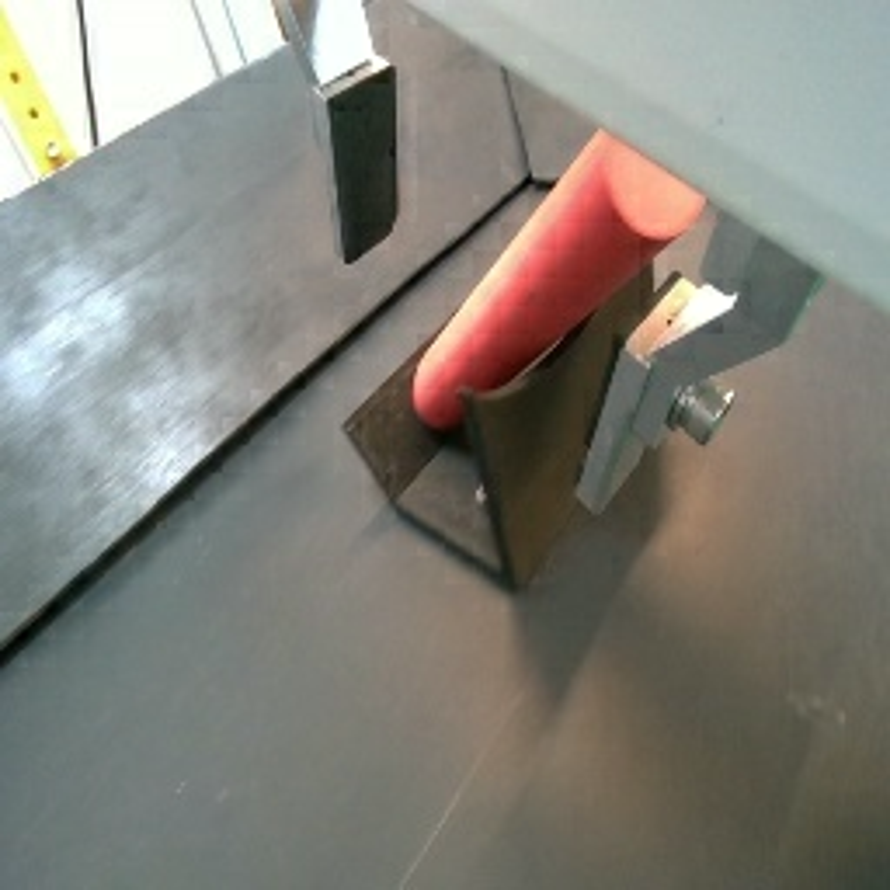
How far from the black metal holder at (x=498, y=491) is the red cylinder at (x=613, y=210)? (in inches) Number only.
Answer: 3.3
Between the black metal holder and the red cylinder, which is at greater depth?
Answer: black metal holder
